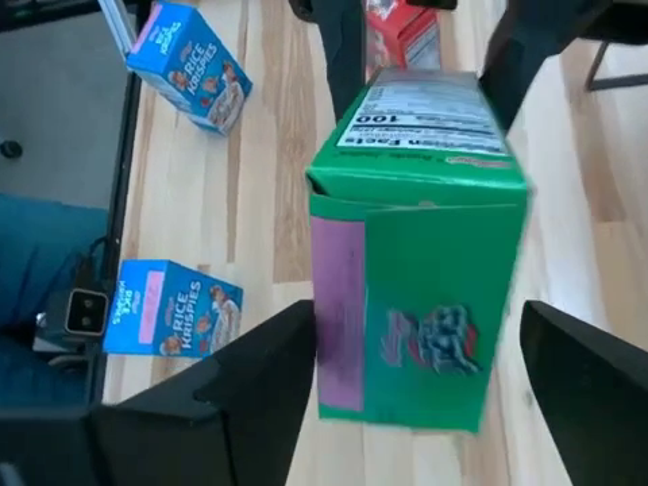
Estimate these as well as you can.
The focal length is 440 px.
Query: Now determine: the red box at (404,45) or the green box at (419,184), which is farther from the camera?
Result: Comparing the red box at (404,45) with the green box at (419,184), the object at greater depth is the red box.
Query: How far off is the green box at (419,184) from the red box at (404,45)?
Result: The 3D distance between the red box at (404,45) and the green box at (419,184) comes to 32.3 cm.
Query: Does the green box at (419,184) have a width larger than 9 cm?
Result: nope
